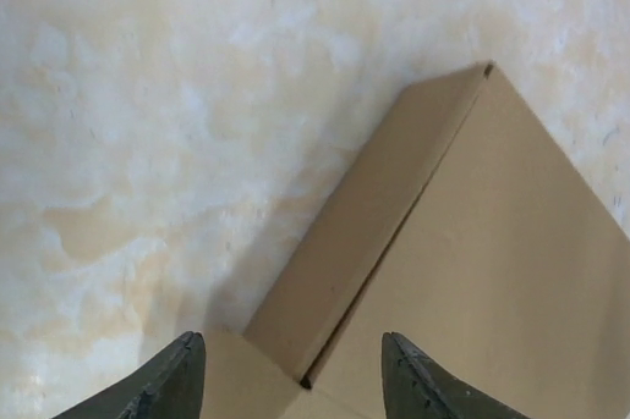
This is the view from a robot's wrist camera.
the box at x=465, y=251 lateral displacement relative to the gripper = right by 3.4 inches
the box forward offset from the gripper tips along the approach axis = 3.9 inches
